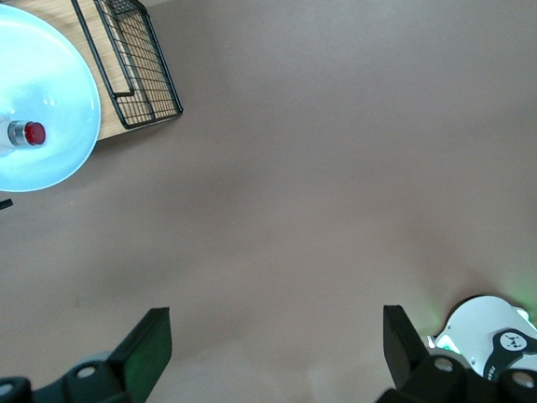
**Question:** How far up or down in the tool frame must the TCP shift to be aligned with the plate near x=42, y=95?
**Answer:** Up 123 mm.

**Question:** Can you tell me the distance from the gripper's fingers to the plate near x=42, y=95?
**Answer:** 366 mm.

